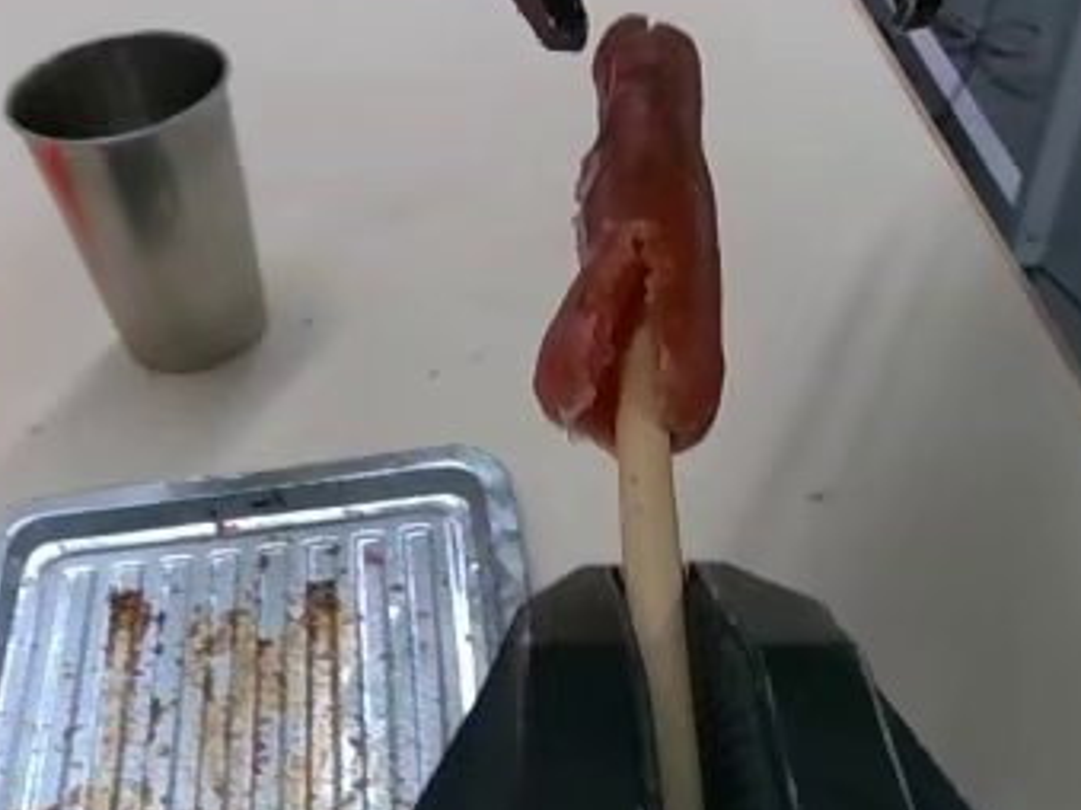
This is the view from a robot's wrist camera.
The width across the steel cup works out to 2.0 in.
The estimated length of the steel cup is 3.8 in.
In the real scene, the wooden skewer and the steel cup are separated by 10.6 in, point to point.
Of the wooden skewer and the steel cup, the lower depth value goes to the wooden skewer.
